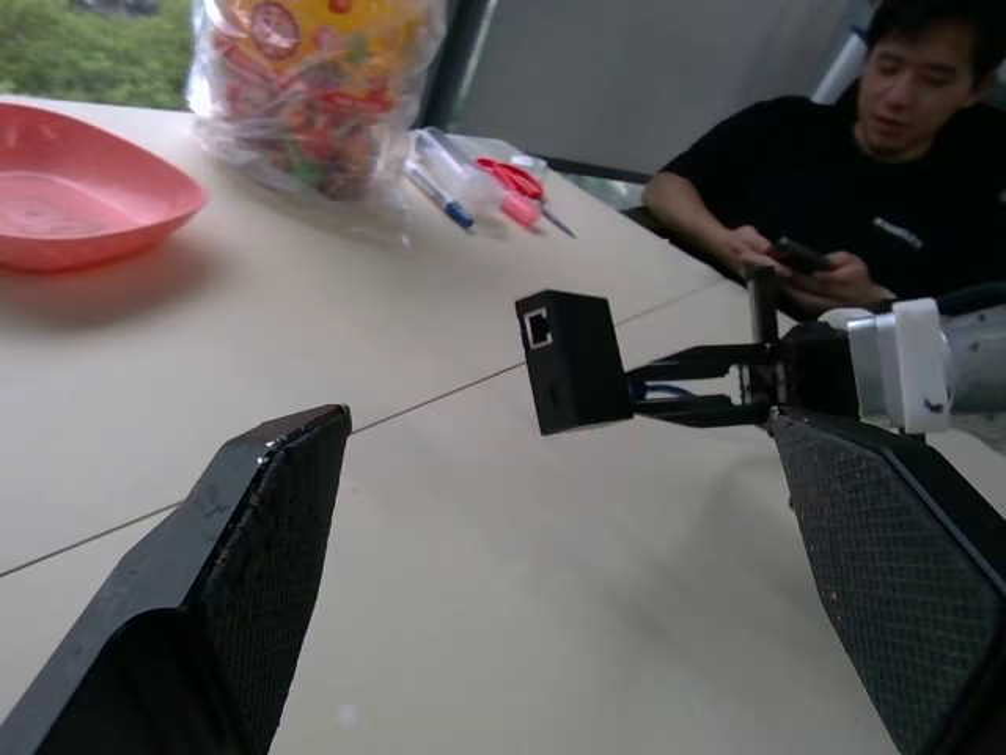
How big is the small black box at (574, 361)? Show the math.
Real size ≈ 5.1 cm
Endpoints: (561, 293), (588, 425)
Apparent size = √((588 − 561)² + (425 − 293)²) = 135 px
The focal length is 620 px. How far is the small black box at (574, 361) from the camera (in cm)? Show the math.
Depth = focal length × real size / apparent size = 620 × 5.1 / 135 = 23.4 cm
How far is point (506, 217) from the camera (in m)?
0.659
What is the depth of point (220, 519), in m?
0.065
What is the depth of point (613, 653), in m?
0.253
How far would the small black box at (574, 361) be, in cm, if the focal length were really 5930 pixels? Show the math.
Depth = focal length × real size / apparent size = 5930 × 5.1 / 135 = 224.0 cm
